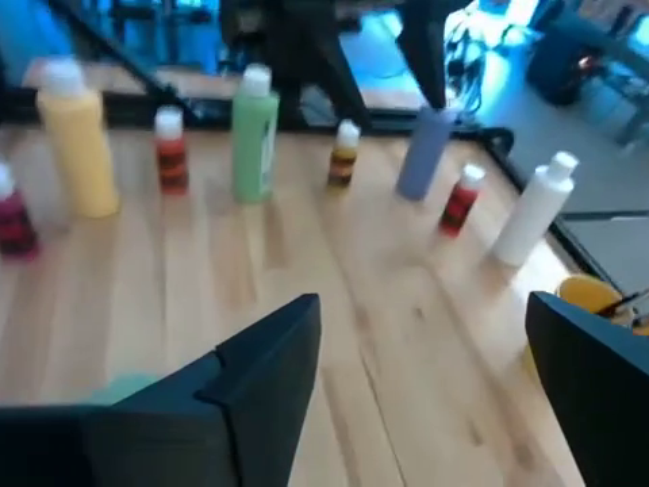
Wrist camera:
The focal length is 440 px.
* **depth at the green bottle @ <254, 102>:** 0.481 m.
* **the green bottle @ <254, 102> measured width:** 0.047 m.
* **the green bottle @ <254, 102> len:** 0.166 m.
